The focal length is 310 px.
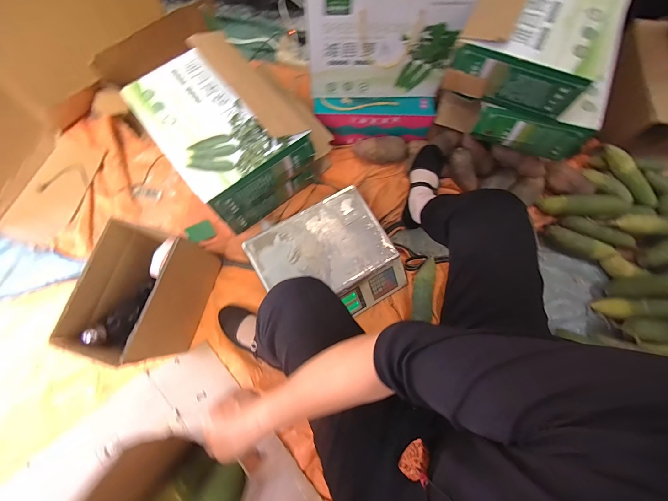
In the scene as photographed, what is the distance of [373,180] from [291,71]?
489mm

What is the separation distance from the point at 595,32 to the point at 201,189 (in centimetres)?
83.5

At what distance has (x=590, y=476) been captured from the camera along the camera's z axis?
0.513 feet

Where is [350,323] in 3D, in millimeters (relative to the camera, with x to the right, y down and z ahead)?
(24, 114, 481)

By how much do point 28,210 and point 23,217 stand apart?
0.022m

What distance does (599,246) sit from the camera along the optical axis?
0.878 m

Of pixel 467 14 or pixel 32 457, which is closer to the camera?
pixel 467 14

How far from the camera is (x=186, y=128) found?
668 millimetres

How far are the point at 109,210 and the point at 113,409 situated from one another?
527 mm

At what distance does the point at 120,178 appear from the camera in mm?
917

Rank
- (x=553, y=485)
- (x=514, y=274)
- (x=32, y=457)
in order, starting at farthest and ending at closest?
(x=32, y=457) → (x=514, y=274) → (x=553, y=485)

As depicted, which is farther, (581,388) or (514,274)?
(514,274)

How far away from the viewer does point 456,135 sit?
86.5cm

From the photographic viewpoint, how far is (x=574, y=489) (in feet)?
0.519

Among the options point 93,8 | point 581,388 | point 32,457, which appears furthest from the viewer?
point 93,8

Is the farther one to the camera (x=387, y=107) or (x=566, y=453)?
(x=387, y=107)

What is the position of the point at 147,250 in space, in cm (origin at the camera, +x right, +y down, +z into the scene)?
(-43.0, 0.1, 70.9)

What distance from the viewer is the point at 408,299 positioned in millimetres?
858

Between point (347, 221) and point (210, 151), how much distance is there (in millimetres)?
360

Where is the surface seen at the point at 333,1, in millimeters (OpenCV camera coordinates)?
(-2, -506, 628)

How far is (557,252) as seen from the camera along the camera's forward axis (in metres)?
0.918

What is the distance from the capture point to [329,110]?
0.875 m

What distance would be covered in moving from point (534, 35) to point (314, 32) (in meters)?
0.449
